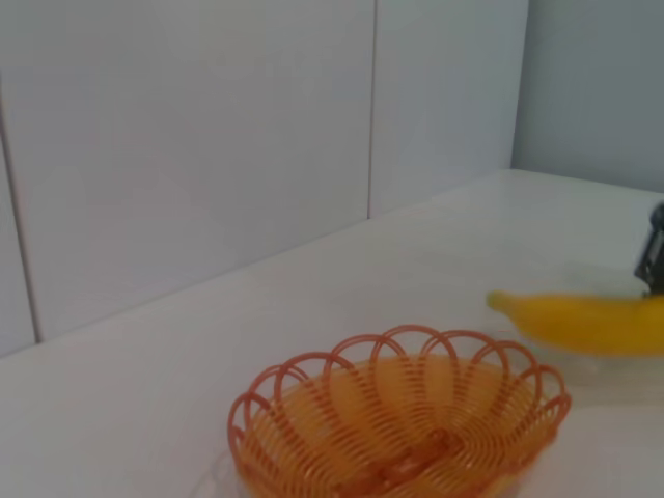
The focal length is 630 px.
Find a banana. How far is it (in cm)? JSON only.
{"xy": [579, 324], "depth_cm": 36.2}
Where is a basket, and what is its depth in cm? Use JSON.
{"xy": [430, 422], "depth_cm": 33.5}
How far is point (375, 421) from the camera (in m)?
0.331
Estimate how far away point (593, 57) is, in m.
0.860
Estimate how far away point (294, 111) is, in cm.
57.1
